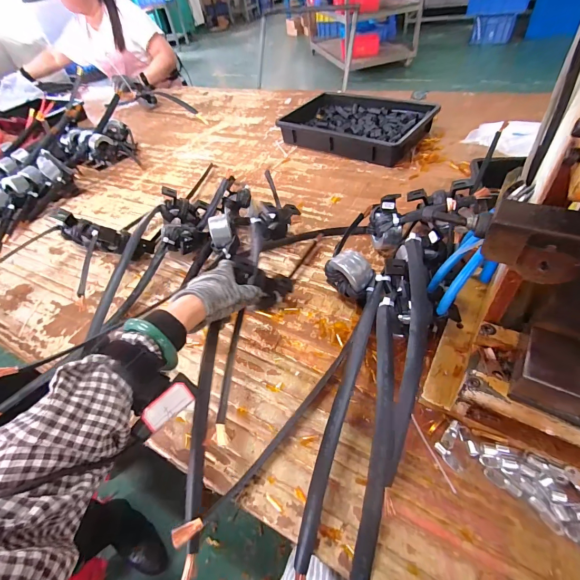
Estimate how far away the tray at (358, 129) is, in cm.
87.7
